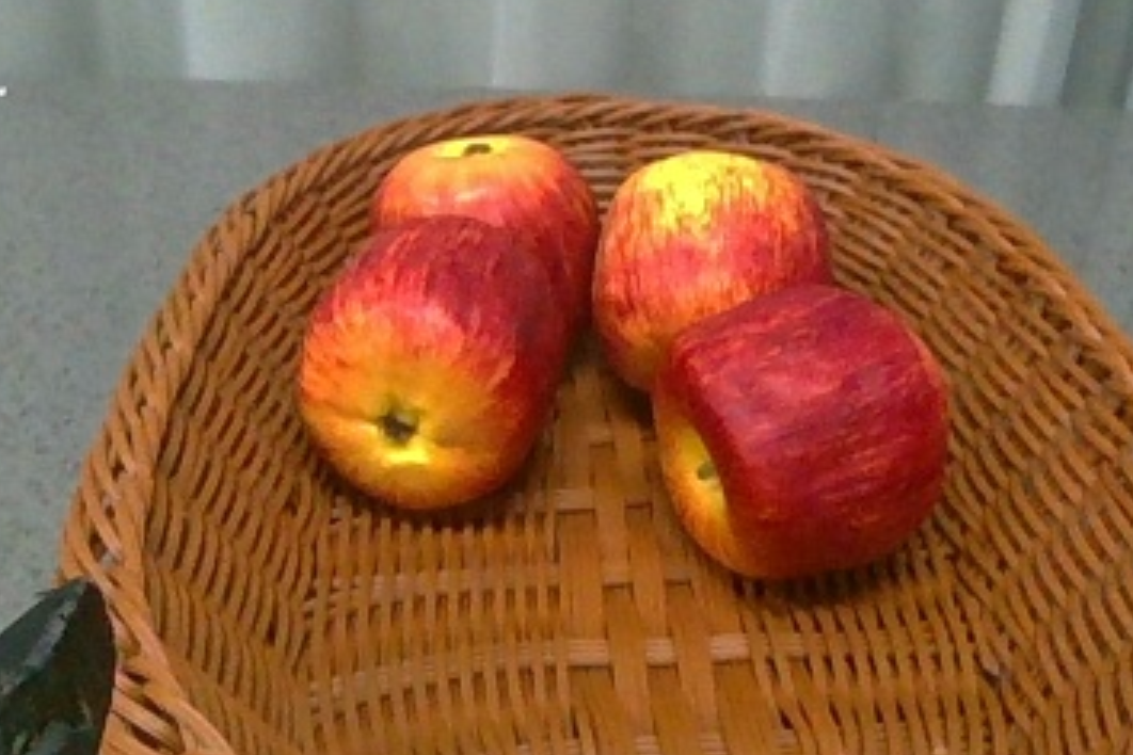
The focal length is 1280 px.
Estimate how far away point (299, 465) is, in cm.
33.5
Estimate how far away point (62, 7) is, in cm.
68.6
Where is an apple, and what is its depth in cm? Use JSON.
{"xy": [801, 401], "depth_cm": 28.4}
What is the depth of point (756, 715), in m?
0.28
